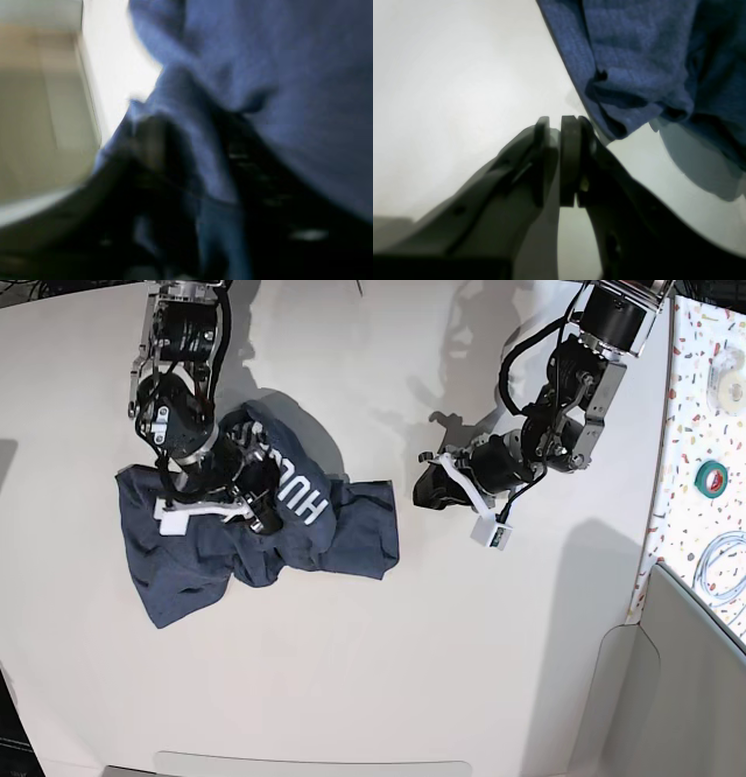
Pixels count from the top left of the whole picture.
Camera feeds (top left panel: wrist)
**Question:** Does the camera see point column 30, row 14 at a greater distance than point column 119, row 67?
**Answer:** yes

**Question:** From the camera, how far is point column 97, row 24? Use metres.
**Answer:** about 0.476 m

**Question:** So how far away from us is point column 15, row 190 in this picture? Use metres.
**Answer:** about 0.500 m

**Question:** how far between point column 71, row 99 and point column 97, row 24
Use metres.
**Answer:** about 0.225 m

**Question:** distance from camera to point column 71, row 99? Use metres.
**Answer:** about 0.606 m

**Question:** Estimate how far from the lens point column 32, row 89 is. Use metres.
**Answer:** about 0.581 m

